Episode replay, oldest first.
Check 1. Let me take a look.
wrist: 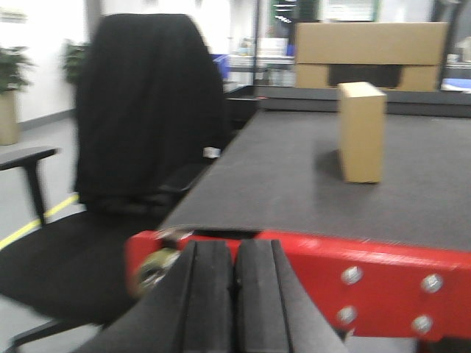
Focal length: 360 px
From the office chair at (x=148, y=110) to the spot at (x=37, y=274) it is 0.572 m.
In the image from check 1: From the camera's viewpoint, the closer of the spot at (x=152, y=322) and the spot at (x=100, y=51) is the spot at (x=152, y=322).
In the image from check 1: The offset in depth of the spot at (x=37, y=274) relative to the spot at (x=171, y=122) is -0.162 m.
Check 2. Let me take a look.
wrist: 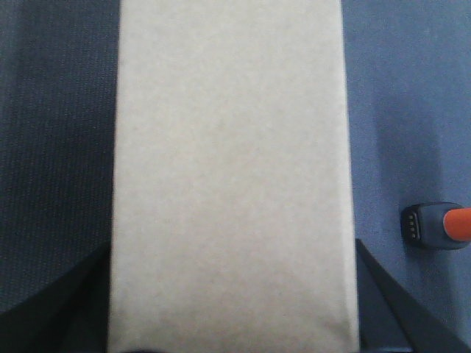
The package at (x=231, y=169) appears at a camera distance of 0.079 m.
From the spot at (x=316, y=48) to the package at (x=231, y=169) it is 0.033 m.
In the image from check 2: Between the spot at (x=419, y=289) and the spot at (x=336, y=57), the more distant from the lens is the spot at (x=419, y=289).
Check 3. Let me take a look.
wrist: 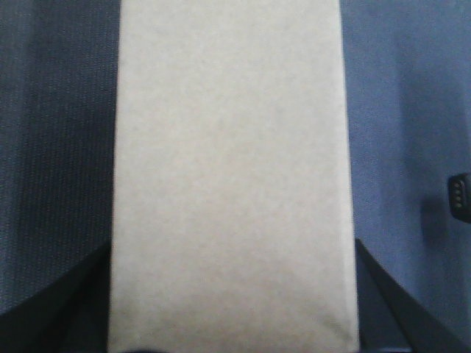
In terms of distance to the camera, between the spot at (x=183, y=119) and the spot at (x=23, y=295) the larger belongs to the spot at (x=23, y=295).
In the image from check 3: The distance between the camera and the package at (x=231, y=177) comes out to 0.079 m.
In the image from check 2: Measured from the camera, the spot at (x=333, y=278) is 0.074 m away.
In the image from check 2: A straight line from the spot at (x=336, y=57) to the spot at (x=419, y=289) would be 0.287 m long.
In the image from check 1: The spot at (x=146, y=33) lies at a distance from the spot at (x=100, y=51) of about 0.163 m.
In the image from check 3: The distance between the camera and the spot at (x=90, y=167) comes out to 0.188 m.
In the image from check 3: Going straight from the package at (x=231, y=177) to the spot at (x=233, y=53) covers 0.029 m.
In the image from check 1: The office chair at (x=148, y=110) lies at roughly 1.181 m from the camera.
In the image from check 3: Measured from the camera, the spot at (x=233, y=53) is 0.084 m away.
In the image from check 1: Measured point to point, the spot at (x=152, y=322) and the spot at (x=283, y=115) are 1.130 m apart.
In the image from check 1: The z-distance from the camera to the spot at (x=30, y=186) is 1.197 m.
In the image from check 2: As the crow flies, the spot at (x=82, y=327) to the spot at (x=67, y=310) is 0.007 m.
